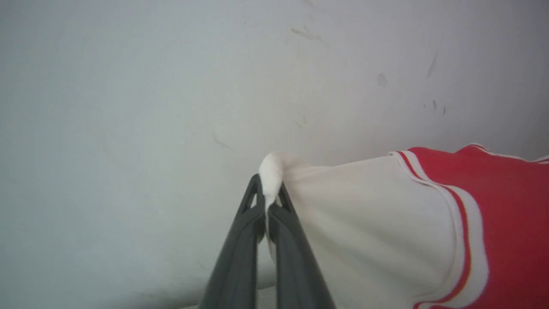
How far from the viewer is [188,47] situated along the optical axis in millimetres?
200

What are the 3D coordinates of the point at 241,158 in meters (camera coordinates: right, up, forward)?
(-0.041, -0.012, 0.274)

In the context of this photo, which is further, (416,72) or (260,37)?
(416,72)

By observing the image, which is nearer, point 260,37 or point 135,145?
point 260,37

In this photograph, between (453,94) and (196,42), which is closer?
(196,42)

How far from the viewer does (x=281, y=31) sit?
0.654 ft

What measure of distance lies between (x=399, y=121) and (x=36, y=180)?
48.3 cm

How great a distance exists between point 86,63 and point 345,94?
0.880 feet

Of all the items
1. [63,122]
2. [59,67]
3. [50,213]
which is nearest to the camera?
[59,67]

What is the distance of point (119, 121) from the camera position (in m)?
0.23

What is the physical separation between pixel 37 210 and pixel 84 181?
113 mm

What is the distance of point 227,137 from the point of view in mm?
256

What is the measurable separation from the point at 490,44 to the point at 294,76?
226 millimetres

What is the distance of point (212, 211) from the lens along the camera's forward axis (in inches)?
12.91

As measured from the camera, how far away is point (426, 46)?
8.56 inches

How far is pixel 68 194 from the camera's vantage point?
28.3 cm

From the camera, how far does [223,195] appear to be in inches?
12.16

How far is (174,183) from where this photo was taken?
0.29 meters

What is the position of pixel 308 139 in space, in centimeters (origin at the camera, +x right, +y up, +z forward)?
(4.4, 1.2, 26.7)

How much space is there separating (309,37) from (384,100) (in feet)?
0.38

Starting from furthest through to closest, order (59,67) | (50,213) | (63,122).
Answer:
(50,213)
(63,122)
(59,67)

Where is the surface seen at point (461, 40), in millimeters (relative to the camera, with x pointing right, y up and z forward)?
(204, 117, 217)

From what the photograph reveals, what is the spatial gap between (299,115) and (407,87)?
129 mm
